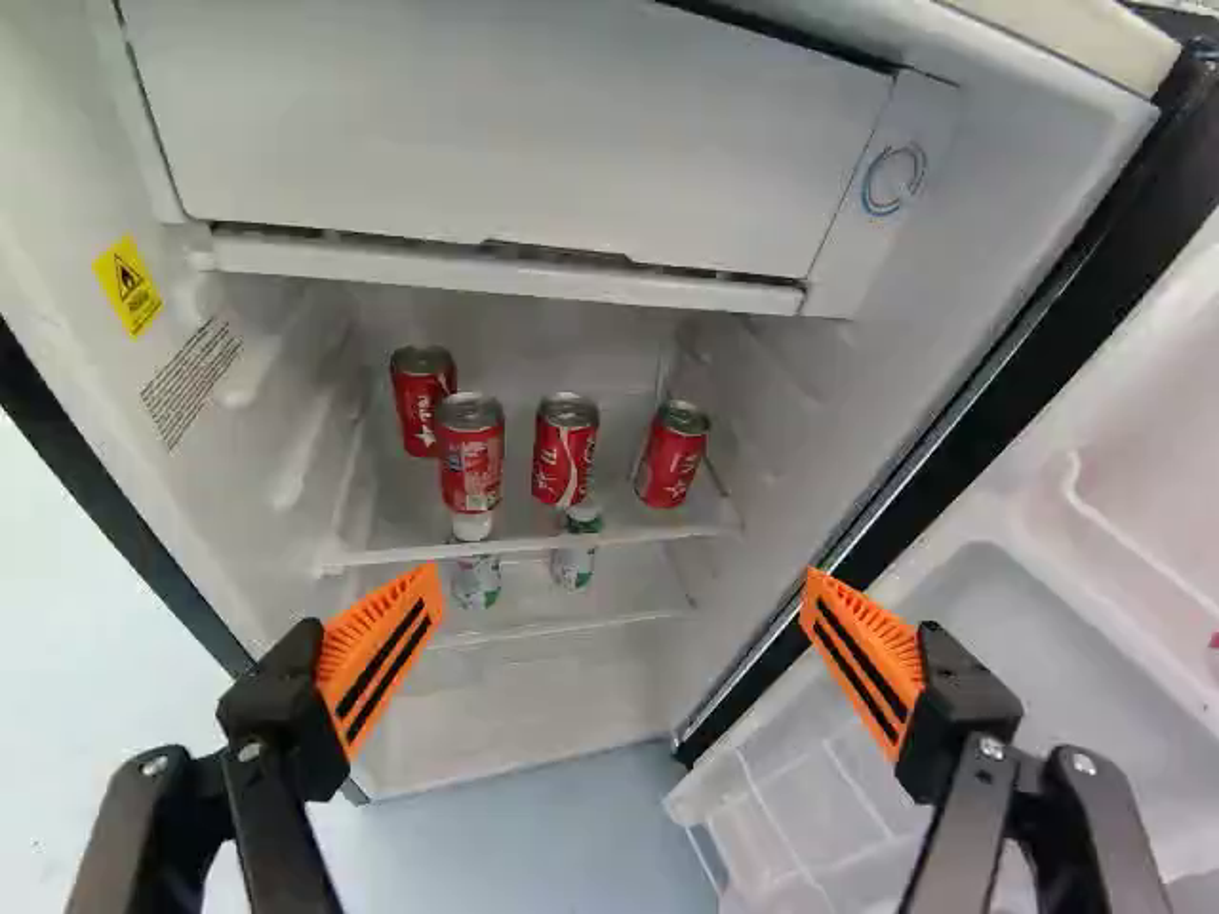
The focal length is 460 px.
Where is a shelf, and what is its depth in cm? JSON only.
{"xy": [391, 556], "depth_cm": 38.8}
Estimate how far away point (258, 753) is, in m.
0.097
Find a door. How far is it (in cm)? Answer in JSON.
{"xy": [1067, 600], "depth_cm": 19.3}
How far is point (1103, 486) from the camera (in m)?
0.199
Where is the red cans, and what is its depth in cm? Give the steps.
Position in the image: (566, 456)
Opposite edges: (553, 505), (572, 392)
Span in the image = sqrt((572 - 553)^2 + (505 - 392)^2) = 115 px
Real span: about 11.0 cm
Depth = focal length * real span / span in the image = 460 * 11.0 / 115 = 44.0 cm
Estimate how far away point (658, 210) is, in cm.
24.3
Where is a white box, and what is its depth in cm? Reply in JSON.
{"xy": [498, 134], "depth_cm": 20.0}
